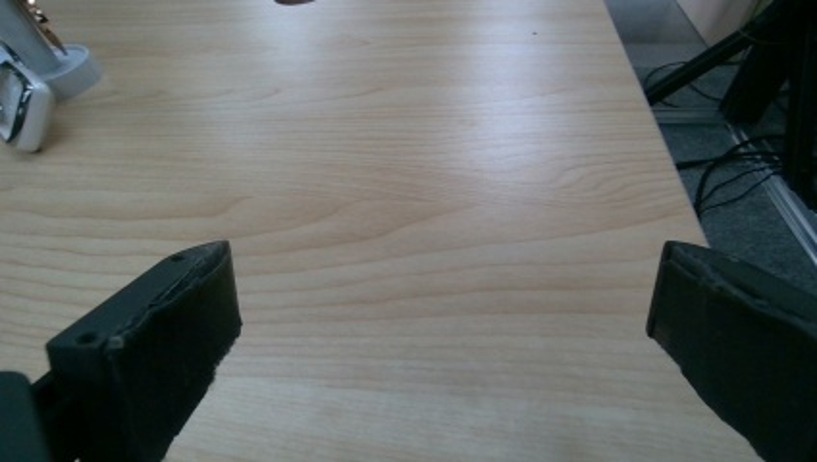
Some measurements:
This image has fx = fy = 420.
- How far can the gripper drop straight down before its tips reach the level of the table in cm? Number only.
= 4.5
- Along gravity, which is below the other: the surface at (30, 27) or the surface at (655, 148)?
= surface at (655, 148)
